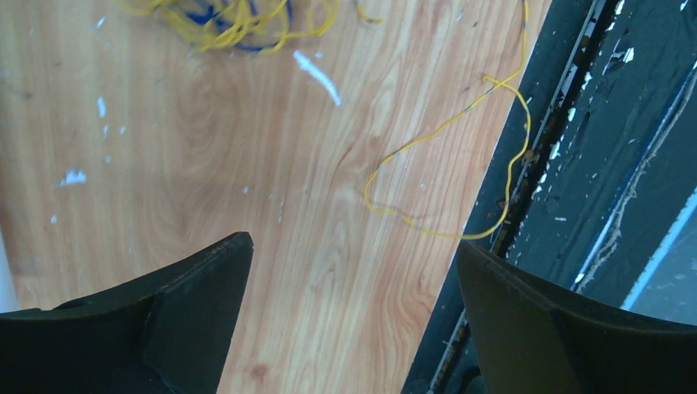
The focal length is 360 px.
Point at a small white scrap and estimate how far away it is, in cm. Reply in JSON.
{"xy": [306, 65], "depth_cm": 17.7}
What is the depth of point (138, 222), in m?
0.197
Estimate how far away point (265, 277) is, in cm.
22.5
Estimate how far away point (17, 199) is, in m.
0.182
